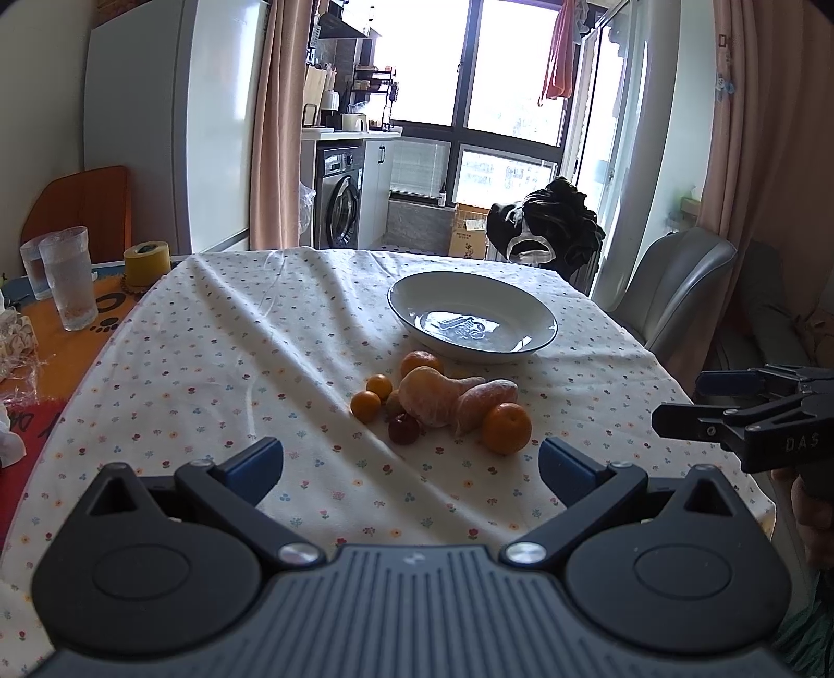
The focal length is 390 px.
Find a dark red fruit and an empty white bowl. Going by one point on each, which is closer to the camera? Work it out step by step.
Dark red fruit: pixel (404, 428), depth ≈ 30.5 cm
Empty white bowl: pixel (417, 308), depth ≈ 48.7 cm
Comparison: 30.5 < 48.7
Answer: dark red fruit
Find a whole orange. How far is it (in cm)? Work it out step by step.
Position in the image: (505, 427)
Opposite edges: (487, 448), (525, 410)
Apparent span = √((525 − 487)² + (448 − 410)²) = 54 px
Actual span ≈ 4.3 cm
Distance = focal length × actual span / apparent span = 390 × 4.3 / 54 = 31.1 cm
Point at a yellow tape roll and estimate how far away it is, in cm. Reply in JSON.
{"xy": [147, 260], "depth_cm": 48.1}
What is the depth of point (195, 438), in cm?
27.6
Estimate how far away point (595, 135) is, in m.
1.797
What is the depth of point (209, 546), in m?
0.055
